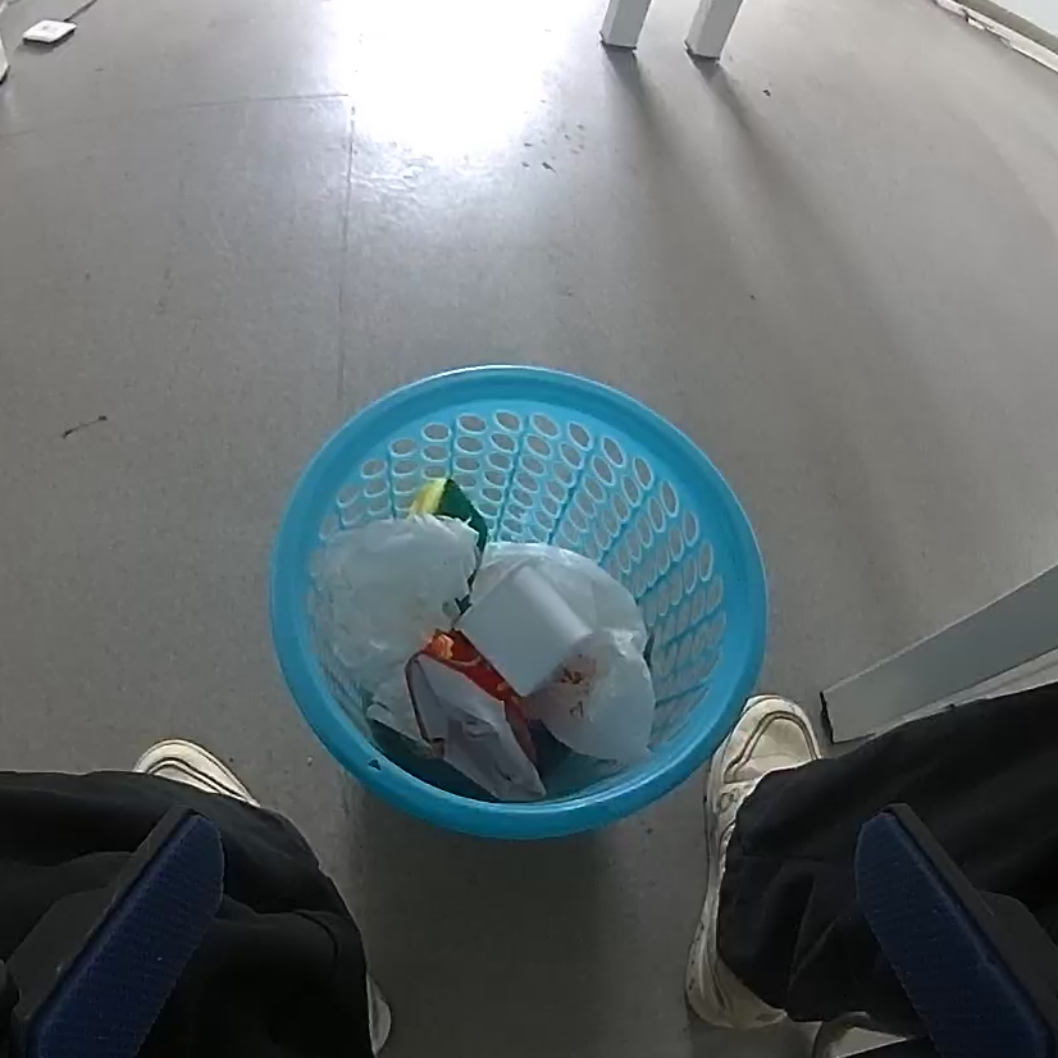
For the blue basket at <565, 460> to end up at the white shoe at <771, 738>, does it shift right or left?
right

Is the width of the blue basket at <565, 460> too great for fingers that open to 130 mm?
yes

To bring the white shoe over to the blue basket at <565, 460>, does the robot need to move it down or up in the image?
up

